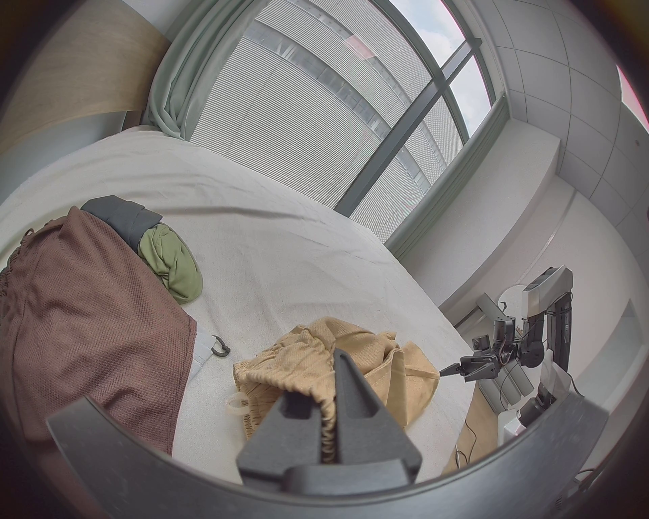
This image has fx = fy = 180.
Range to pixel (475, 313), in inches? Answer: about 73.0 inches
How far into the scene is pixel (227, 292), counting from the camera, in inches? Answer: about 10.7 inches
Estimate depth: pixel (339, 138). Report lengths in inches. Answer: about 45.5 inches
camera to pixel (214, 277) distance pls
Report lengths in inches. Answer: about 10.9 inches
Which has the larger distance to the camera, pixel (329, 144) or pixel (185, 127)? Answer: pixel (329, 144)
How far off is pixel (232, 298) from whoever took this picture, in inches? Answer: about 10.6 inches
